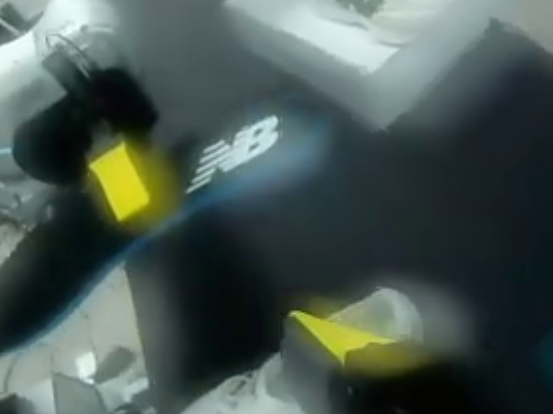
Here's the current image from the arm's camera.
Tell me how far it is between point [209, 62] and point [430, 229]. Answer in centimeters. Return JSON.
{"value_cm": 54}
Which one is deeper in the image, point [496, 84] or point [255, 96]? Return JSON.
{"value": "point [255, 96]"}
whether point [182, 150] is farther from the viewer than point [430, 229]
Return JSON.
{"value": true}
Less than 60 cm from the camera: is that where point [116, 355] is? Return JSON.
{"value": false}
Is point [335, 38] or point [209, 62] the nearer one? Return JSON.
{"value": "point [335, 38]"}
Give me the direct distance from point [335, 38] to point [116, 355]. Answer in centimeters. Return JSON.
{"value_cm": 125}
